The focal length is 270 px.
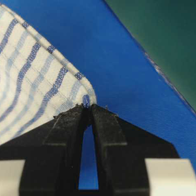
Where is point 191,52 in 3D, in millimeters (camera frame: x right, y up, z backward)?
(104, 50, -298)

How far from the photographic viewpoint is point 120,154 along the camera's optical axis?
81 mm

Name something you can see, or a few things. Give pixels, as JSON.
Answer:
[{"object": "towel", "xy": [15, 81]}]

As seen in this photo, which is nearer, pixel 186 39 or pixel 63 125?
pixel 63 125

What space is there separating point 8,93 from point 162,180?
0.741 feet

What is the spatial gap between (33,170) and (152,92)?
0.713 ft

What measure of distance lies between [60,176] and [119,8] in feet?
0.927

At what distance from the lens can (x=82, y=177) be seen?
249 millimetres

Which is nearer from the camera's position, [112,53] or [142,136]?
[142,136]

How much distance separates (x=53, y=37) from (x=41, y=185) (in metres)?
0.258

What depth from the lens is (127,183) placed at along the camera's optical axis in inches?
3.03

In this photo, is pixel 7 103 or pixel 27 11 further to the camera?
pixel 27 11

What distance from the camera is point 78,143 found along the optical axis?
4.88 inches

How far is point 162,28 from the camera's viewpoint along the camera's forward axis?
1.026 feet

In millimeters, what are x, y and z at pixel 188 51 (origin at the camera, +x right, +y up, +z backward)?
(101, 52, -299)

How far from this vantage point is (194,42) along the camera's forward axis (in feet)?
0.998

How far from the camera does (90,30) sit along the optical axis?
0.314 meters

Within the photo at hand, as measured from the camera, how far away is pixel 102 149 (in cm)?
9.2
